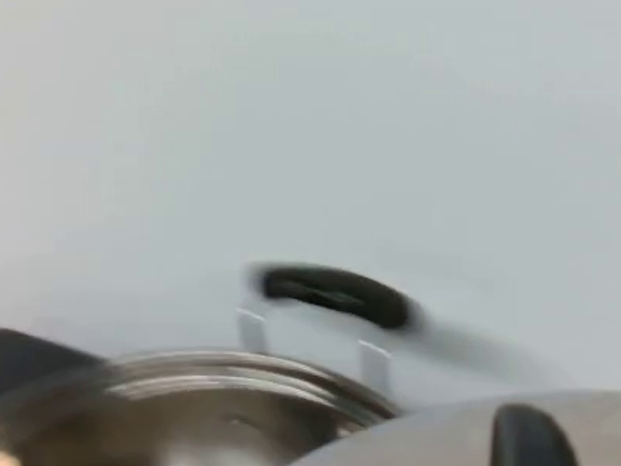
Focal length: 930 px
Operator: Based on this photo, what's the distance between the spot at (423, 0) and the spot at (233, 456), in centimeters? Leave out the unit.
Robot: 22.3
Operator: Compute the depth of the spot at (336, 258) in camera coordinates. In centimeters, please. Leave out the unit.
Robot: 52.4
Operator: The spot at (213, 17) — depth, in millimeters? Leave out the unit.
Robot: 485
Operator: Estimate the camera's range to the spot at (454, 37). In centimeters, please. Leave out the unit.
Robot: 42.3
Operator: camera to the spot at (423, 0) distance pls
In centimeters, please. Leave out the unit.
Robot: 42.2
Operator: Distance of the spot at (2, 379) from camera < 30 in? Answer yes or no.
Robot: yes
